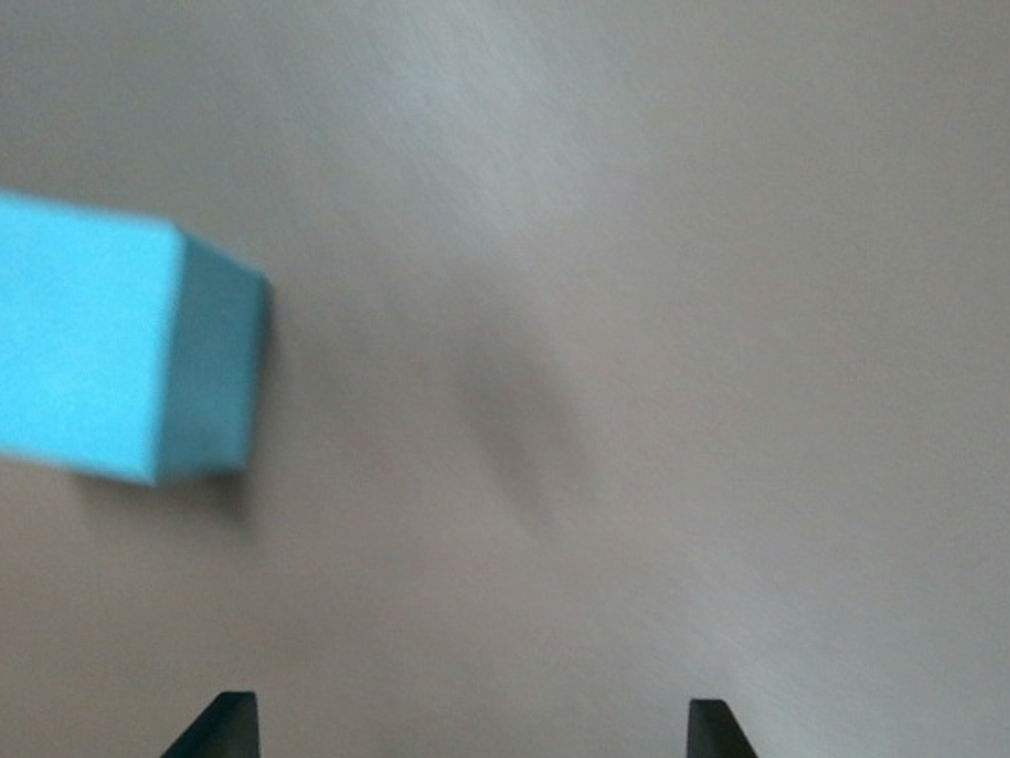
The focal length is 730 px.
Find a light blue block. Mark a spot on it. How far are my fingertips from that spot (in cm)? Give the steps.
Where the fingertips would meet: at (474, 737), depth ≈ 16.4 cm
Light blue block: at (93, 338), depth ≈ 17.5 cm
Forward = object depth - fingertip depth = 17.5 - 16.4 = 1.1 cm
Right of the fingertips ≈ -9.3 cm
Down from the fingertips ≈ -9.2 cm
Straight-line distance = √(forward² + right² + down²) = √(1.1² + (-9.3)² + (-9.2)²) = 13.1 cm
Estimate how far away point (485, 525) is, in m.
0.239
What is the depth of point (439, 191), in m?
0.229
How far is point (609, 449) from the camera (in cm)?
23.6
